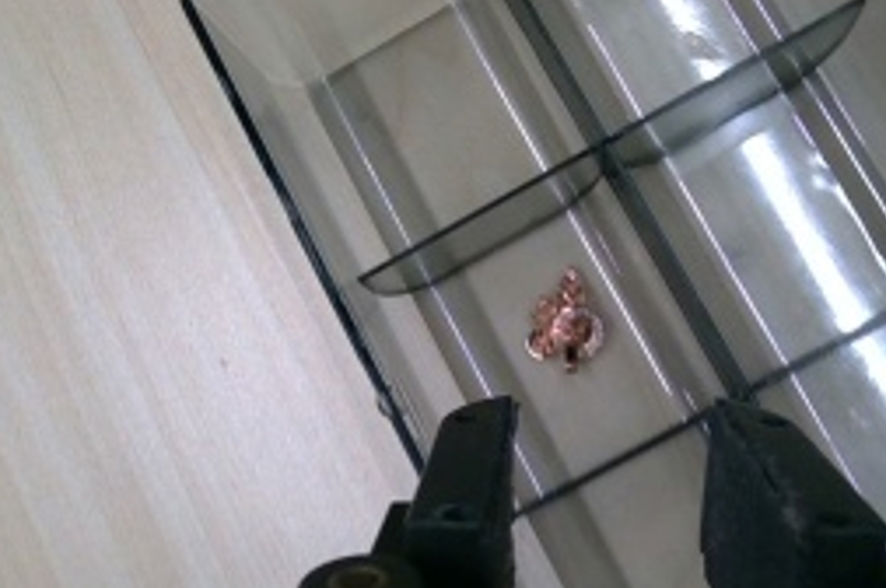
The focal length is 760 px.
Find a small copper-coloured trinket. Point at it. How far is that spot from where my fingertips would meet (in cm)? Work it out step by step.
Where the fingertips would meet: at (594, 446), depth ≈ 11.2 cm
Small copper-coloured trinket: at (565, 323), depth ≈ 18.0 cm
Ahead = object depth − fingertip depth = 18.0 − 11.2 = 6.8 cm
Right of the fingertips ≈ -0.2 cm
Down from the fingertips ≈ -2.5 cm
Straight-line distance = √(ahead² + right² + down²) = √(6.8² + (-0.2)² + (-2.5)²) = 7.2 cm
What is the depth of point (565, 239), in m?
0.182
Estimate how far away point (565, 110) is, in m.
0.184
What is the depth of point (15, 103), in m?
0.202
